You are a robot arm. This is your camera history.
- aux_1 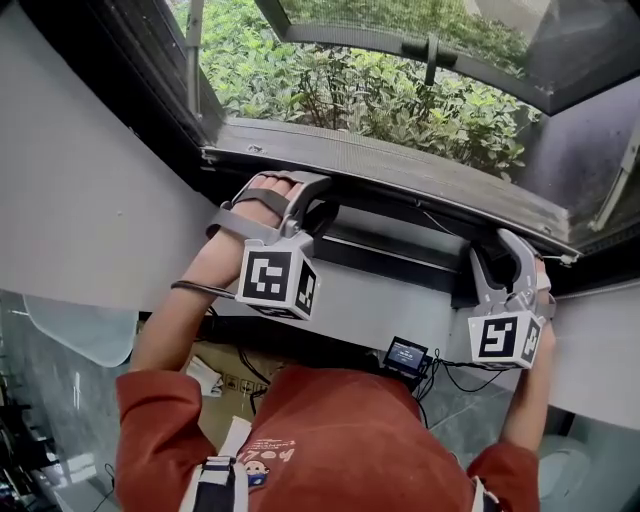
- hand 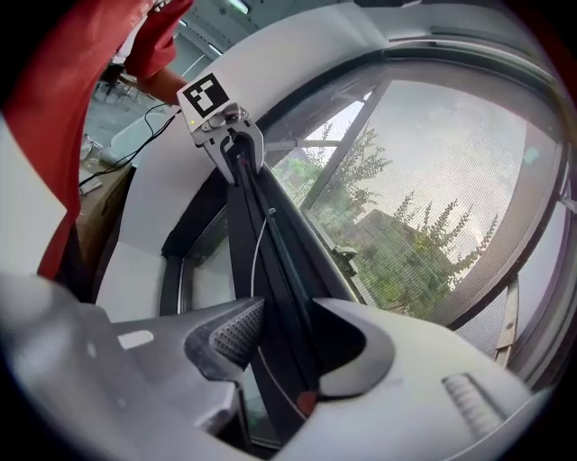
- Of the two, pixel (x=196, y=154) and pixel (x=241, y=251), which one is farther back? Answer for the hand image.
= pixel (x=196, y=154)
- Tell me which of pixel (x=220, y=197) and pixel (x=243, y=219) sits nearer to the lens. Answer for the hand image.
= pixel (x=243, y=219)
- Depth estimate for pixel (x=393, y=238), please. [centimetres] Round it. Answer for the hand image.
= 35
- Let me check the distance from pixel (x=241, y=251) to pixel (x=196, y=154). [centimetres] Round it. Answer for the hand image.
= 44
